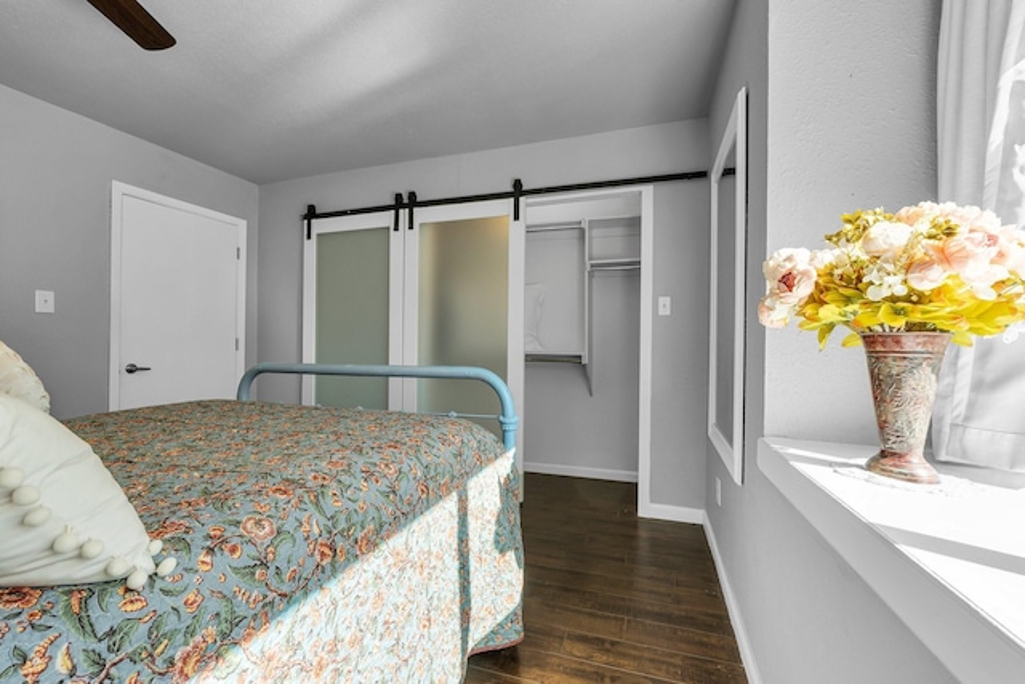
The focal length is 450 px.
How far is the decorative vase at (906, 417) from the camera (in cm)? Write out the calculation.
Opposite edges: (908, 332), (908, 482)
Physical span ≈ 26.5 cm
Span in pixels = 482 - 332 = 150 px
Depth = focal length · physical span / span in pixels = 450 · 26.5 / 150 = 79.5 cm
